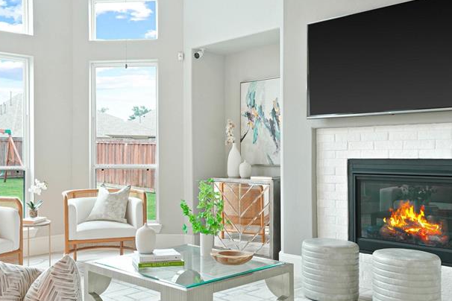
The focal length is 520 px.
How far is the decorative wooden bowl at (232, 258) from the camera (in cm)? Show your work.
Endpoints: (212, 255), (253, 255)
Actual span: about 26.6 cm
Apparent span = 253 - 212 = 41 px
Depth = focal length * actual span / apparent span = 520 * 26.6 / 41 = 337.4 cm
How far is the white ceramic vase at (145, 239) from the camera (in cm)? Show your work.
Endpoints: (146, 223), (146, 254)
Actual span: about 21.0 cm
Apparent span = 254 - 223 = 31 px
Depth = focal length * actual span / apparent span = 520 * 21.0 / 31 = 352.3 cm
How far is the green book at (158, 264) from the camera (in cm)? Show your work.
Endpoints: (134, 265), (183, 263)
Actual span: about 31.2 cm
Apparent span = sqrt((183 - 134)^2 + (265 - 263)^2) = 49 px
Depth = focal length * actual span / apparent span = 520 * 31.2 / 49 = 331.1 cm
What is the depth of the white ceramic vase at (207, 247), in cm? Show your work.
Endpoints: (206, 234), (206, 257)
Actual span: about 16.2 cm
Apparent span = 257 - 234 = 23 px
Depth = focal length * actual span / apparent span = 520 * 16.2 / 23 = 366.3 cm
